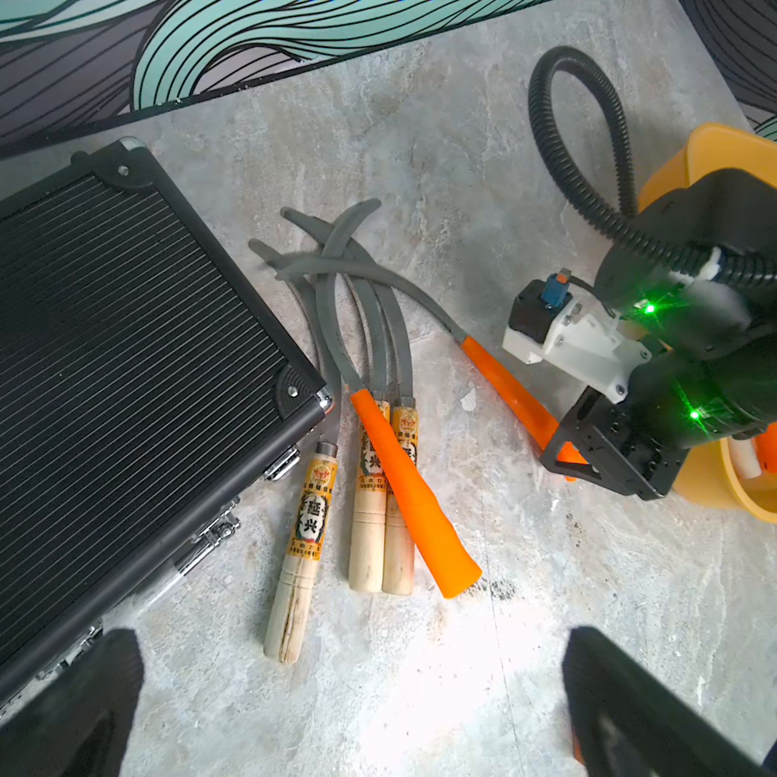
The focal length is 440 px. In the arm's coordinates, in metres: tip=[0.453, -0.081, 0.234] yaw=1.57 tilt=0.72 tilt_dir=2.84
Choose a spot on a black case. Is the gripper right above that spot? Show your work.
Black case: at (6, 403)
Spot straight below the gripper: (271, 543)
Offset right in the picture ~ -0.144 m
Offset up in the picture ~ 0.075 m
Picture right, in the arm's axes = (cos(yaw), sin(yaw)) = (cos(1.57), sin(1.57)) = (0.001, 1.000)
Picture up, in the arm's axes = (-sin(yaw), cos(yaw)) = (-1.000, 0.001)
Move = offset right * picture right + offset up * picture up = -0.144 * (0.001, 1.000) + 0.075 * (-1.000, 0.001) = (-0.075, -0.144) m
Target = tip + move = (0.453, -0.081) + (-0.075, -0.144) = (0.378, -0.225) m
Distance to move = sqrt((-0.075)**2 + (-0.144)**2) = 0.162 m
Lined up (within 0.02 m)? 0.162 >= 0.02, so no
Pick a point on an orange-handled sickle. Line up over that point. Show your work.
Orange-handled sickle: at (511, 397)
Spot straight below the gripper: (271, 543)
Offset right in the picture ~ 0.197 m
Offset up in the picture ~ 0.106 m
Picture right, in the arm's axes = (cos(yaw), sin(yaw)) = (cos(1.57), sin(1.57)) = (0.001, 1.000)
Picture up, in the arm's axes = (-sin(yaw), cos(yaw)) = (-1.000, 0.001)
Move = offset right * picture right + offset up * picture up = 0.197 * (0.001, 1.000) + 0.106 * (-1.000, 0.001) = (-0.106, 0.197) m
Target = tip + move = (0.453, -0.081) + (-0.106, 0.197) = (0.347, 0.116) m
Distance to move = sqrt((-0.106)**2 + 0.197**2) = 0.224 m
Lined up already (within 0.02 m)? 0.224 >= 0.02, so no
